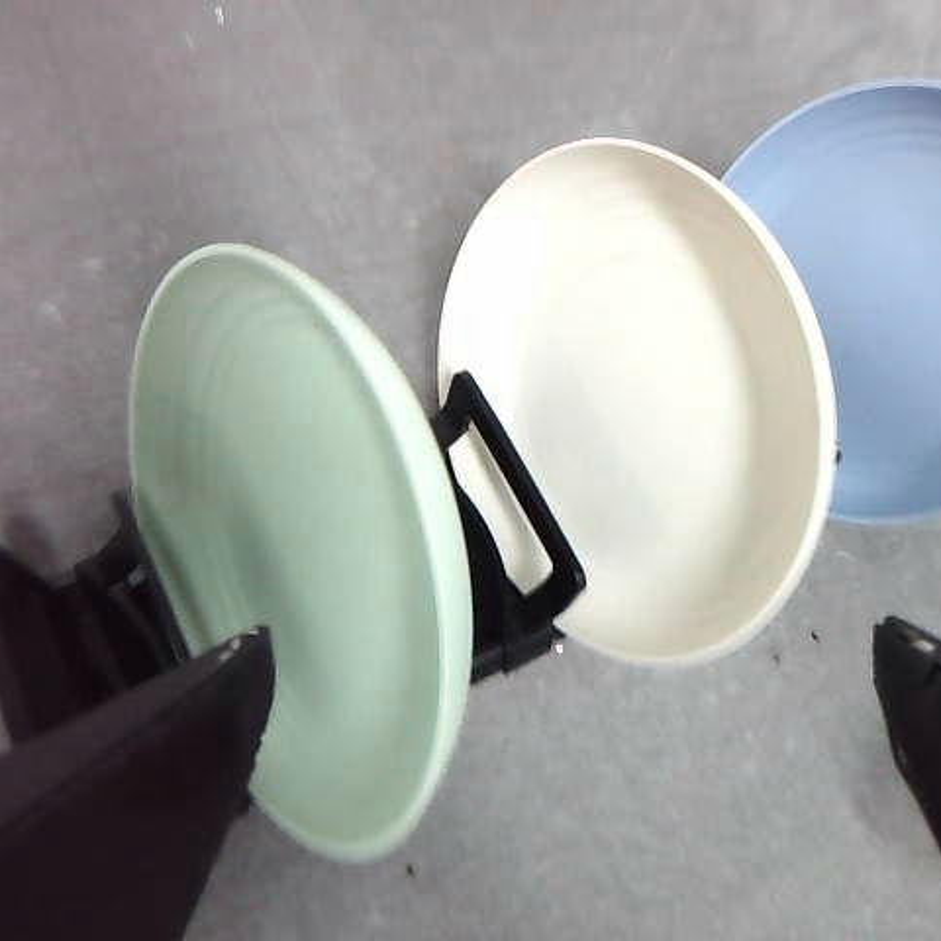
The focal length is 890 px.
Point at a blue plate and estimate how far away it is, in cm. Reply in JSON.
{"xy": [940, 234], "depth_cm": 39.9}
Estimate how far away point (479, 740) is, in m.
0.388
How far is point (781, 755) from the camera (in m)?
0.416
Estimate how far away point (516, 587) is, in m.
0.393
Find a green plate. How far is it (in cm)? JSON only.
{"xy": [295, 498], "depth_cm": 31.2}
